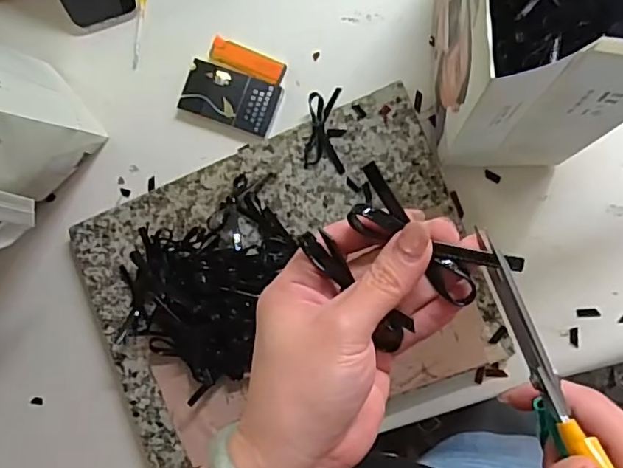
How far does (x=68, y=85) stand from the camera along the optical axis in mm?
605

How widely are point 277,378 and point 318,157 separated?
0.34 metres

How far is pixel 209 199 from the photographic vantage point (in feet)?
1.89

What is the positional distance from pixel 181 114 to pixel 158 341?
0.23m

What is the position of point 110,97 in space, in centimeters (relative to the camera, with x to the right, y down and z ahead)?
(-21.7, -14.7, 61.1)

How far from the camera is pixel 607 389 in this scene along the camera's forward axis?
3.830ft

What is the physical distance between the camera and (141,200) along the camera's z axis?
58.5 cm

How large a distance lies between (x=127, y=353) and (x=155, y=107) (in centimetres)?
26.0

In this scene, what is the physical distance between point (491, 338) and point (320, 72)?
309mm

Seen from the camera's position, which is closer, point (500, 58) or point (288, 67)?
point (500, 58)

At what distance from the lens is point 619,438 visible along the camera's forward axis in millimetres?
256

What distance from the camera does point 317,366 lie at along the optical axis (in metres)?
0.24

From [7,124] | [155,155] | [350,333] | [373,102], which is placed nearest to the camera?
[350,333]

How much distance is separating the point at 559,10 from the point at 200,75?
1.118ft

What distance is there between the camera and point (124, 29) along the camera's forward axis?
2.002 ft

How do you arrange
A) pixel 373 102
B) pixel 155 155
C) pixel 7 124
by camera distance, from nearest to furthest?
1. pixel 7 124
2. pixel 373 102
3. pixel 155 155

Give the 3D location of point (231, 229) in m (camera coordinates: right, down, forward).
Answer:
(-0.076, -0.005, 0.540)

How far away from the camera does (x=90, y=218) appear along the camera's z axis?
0.59 metres

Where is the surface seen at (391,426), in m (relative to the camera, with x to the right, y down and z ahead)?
(0.076, 0.181, 0.536)

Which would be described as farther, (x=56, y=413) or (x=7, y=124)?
(x=56, y=413)

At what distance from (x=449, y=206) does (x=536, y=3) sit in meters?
0.18

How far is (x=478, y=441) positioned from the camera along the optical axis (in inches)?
22.48

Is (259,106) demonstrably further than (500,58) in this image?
Yes
